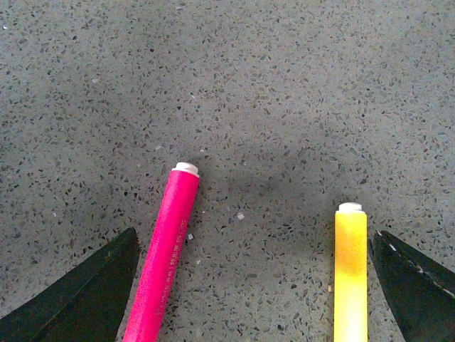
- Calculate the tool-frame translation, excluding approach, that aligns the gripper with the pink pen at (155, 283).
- 0.041 meters to the left, 0.037 meters down.
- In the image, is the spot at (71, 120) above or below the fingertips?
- Above.
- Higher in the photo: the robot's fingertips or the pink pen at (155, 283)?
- The robot's fingertips.
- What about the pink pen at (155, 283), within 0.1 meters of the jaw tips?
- Yes.
